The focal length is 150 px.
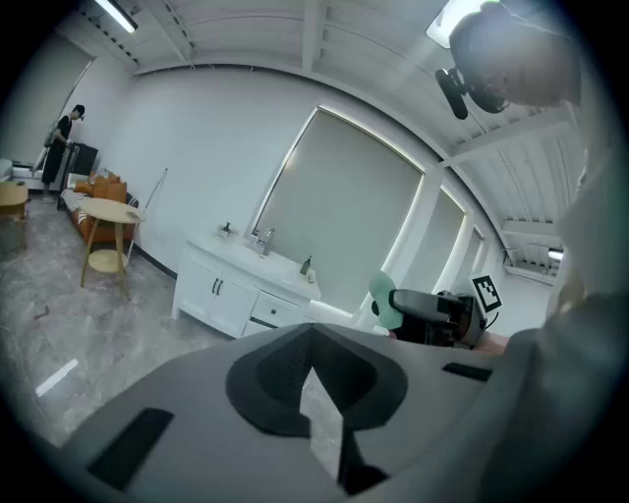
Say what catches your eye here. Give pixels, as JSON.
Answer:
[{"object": "round wooden table", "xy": [103, 211]}]

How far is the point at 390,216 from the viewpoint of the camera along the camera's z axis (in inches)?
65.57

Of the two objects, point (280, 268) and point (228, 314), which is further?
point (280, 268)

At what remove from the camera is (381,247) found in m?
1.710

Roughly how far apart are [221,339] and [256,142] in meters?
1.870

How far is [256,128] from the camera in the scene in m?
1.217

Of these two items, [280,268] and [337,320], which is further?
[337,320]

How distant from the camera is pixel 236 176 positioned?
4.162ft

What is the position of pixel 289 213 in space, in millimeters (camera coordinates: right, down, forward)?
(-256, -404, 1538)

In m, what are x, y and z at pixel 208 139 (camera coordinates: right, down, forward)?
(-1.125, -1.204, 1.174)

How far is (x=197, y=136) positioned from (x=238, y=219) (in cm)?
115.4

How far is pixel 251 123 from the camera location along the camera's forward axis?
1201 mm

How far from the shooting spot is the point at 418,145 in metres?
1.484

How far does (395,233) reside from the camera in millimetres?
1705

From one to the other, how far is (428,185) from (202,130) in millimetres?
2774

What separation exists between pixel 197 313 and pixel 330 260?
53.99 inches

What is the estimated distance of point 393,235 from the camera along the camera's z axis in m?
1.707

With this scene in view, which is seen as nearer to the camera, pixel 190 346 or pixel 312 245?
pixel 190 346
